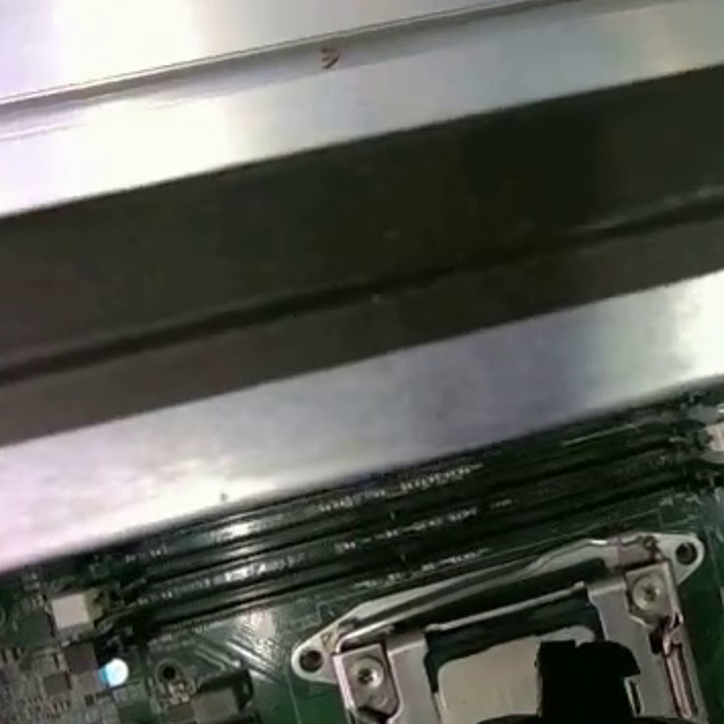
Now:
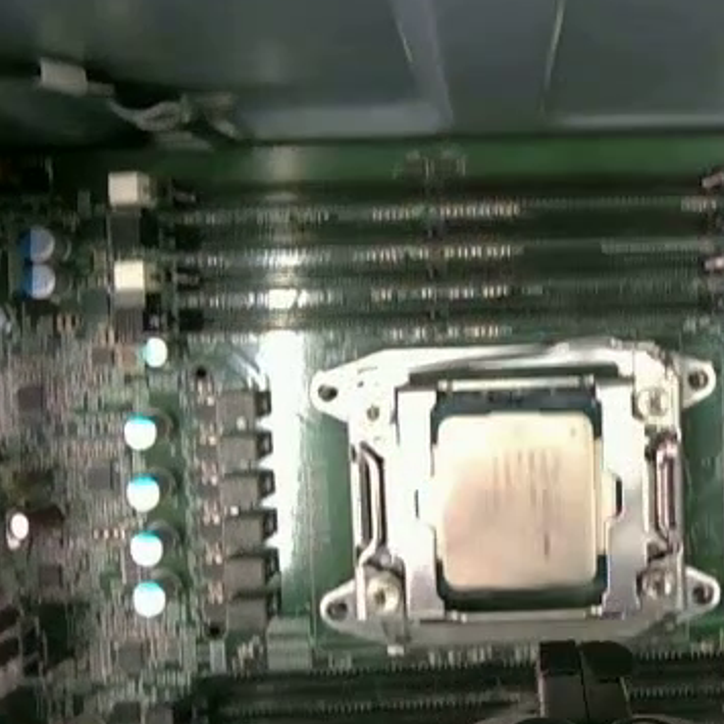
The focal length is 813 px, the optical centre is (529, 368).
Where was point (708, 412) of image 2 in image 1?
[703, 582]
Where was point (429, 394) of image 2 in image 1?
[418, 641]
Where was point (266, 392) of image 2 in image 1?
[243, 674]
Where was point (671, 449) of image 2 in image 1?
[676, 633]
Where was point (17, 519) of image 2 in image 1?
out of view
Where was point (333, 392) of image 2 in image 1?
[316, 656]
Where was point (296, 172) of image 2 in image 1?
hidden
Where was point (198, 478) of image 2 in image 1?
out of view
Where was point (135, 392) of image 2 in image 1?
[101, 711]
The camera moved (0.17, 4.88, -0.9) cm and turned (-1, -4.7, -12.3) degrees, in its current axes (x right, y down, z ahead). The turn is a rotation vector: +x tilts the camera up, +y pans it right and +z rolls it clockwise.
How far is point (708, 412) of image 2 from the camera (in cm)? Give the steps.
Match in image 1: (703, 582)
Lens distortion: small
Without the rotation = (703, 582) rotated by (1, 4.7, 12.3) degrees = (723, 611)
Parallax in y = 611 - 412 = 199 px
Pixels from centre = 611 - 368 = 243 px
Depth = (focal length * move down - pixels from centre * move ahead) / parallax = (813 * 4.88 - 243 * (-0.9)) / 199 = (3967.44 - (-218.7)) / 199 = 4186.14 / 199 = 21.0 cm
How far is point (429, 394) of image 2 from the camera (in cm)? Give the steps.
Match in image 1: (418, 641)
Lens distortion: small
Without the rotation = (418, 641) rotated by (1, 4.7, 12.3) degrees = (432, 600)
Parallax in y = 600 - 394 = 206 px
Pixels from centre = 600 - 368 = 232 px
Depth = (focal length * move down - pixels from centre * move ahead) / parallax = (813 * 4.88 - 232 * (-0.9)) / 206 = (3967.44 - (-208.8)) / 206 = 4176.24 / 206 = 20.3 cm
